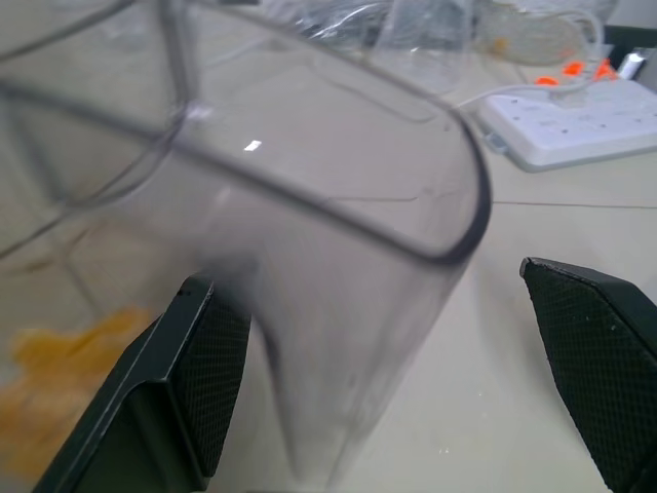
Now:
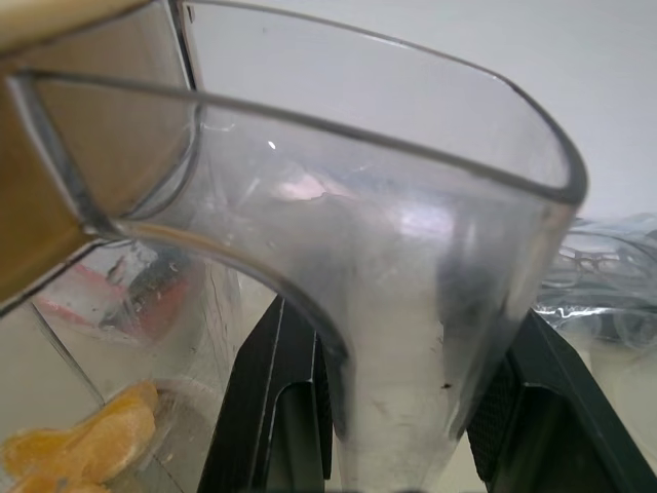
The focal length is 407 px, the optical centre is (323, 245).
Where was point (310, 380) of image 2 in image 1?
on the gripper
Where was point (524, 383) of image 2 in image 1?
on the gripper
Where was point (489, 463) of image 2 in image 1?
on the gripper
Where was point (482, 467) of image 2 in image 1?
on the gripper
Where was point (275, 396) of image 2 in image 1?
on the gripper
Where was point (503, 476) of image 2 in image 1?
on the gripper
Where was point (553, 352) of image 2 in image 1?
on the gripper
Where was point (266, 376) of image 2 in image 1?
on the gripper
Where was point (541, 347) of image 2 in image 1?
on the gripper
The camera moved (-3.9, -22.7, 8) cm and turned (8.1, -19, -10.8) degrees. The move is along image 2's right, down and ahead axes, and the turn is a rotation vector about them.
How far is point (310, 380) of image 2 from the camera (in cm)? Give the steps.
Match in image 1: it moves with the camera, so can't triangulate
Depth by eye ≈ 6.4 cm
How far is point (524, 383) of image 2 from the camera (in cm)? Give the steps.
Match in image 1: it moves with the camera, so can't triangulate
Depth by eye ≈ 5.9 cm
